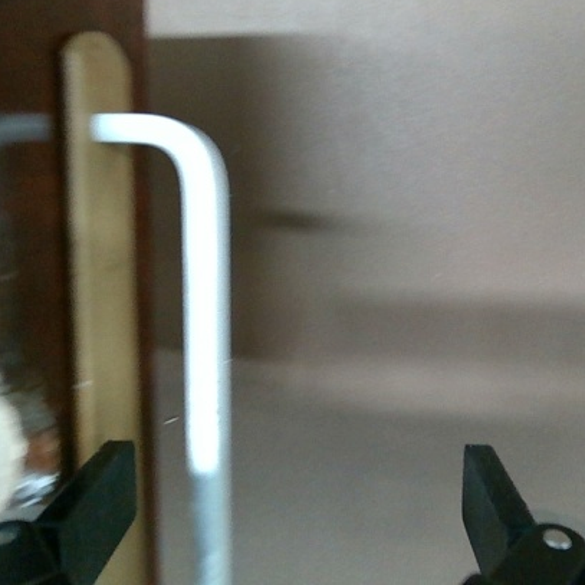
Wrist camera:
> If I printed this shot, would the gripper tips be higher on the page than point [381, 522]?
yes
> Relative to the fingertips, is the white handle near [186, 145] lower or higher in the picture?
higher
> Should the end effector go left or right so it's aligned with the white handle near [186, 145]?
left
